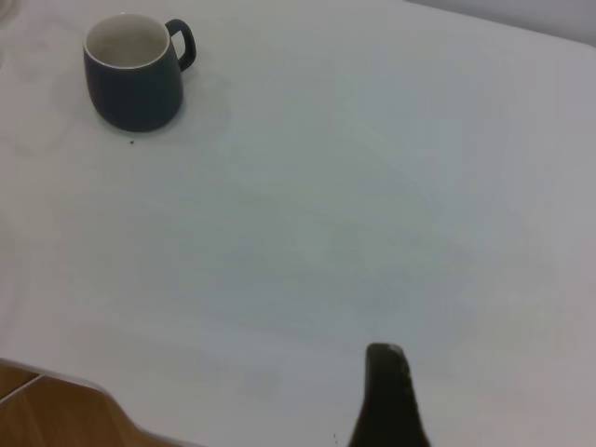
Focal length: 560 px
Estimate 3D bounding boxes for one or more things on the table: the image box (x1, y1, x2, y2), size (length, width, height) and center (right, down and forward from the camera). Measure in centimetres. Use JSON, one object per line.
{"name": "dark gray mug", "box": [84, 14, 196, 131], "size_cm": [12.3, 8.0, 8.6], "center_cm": [-15.2, -15.4, 58.1]}

